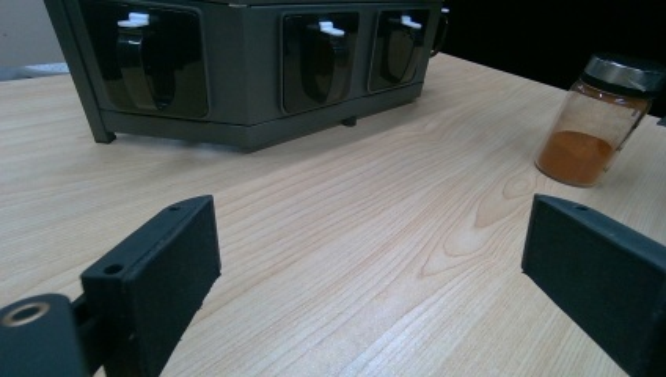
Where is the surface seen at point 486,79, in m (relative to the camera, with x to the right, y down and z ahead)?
(0.270, -0.194, 0.599)

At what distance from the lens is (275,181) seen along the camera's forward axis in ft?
0.938

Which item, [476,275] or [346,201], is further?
[346,201]

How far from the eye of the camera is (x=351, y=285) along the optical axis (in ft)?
0.662

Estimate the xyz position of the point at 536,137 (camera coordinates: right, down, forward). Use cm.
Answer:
(24.6, -6.3, 41.0)

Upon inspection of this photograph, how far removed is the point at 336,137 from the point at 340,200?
11.2 cm

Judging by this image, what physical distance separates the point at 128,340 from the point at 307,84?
0.273 meters

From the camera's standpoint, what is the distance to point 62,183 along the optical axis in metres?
0.259

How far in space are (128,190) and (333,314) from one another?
0.185 m

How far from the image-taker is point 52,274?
0.190 metres

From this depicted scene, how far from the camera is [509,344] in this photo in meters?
0.178

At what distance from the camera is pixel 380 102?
1.338 feet

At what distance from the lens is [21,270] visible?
0.622 ft

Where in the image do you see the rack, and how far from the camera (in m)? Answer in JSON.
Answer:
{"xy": [236, 71], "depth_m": 0.266}

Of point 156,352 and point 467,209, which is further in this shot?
point 467,209

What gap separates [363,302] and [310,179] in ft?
0.418

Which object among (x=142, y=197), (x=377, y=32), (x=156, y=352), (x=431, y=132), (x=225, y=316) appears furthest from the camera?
(x=431, y=132)

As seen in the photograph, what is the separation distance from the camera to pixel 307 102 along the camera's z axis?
12.60 inches

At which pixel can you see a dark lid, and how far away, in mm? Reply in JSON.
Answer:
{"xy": [625, 74], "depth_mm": 259}
